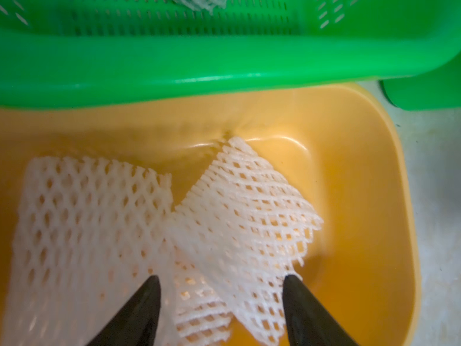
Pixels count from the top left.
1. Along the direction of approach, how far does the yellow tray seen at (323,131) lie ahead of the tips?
0.089 m.
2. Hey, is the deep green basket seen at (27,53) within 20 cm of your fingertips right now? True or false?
True.
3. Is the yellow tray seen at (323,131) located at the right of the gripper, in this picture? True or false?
True.
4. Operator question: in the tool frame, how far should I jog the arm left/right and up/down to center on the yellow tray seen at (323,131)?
Right by 0.079 m, up by 0.046 m.
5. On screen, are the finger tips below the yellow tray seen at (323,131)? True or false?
True.
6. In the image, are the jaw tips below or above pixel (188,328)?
Above.
